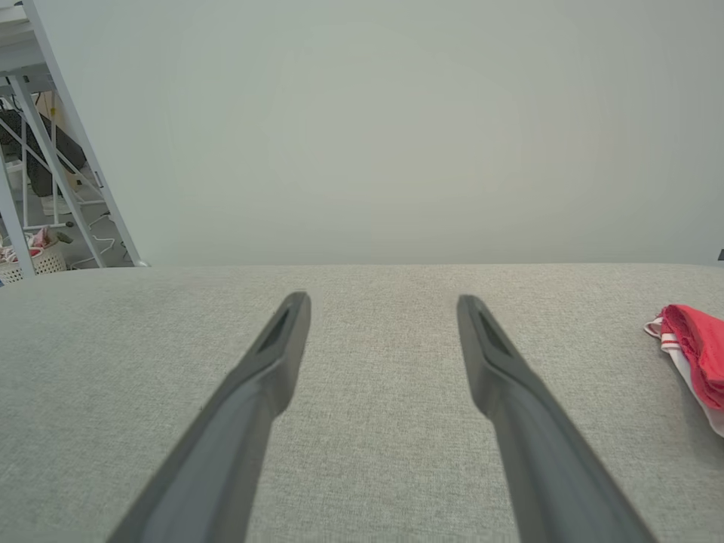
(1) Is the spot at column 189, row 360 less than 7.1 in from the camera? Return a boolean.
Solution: false
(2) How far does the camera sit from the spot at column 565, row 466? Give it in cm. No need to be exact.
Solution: approx. 6 cm
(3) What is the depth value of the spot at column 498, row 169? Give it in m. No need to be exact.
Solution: approx. 0.58 m
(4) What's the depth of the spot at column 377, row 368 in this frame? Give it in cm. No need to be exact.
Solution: approx. 29 cm
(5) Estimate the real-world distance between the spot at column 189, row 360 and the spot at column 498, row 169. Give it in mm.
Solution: approx. 502 mm
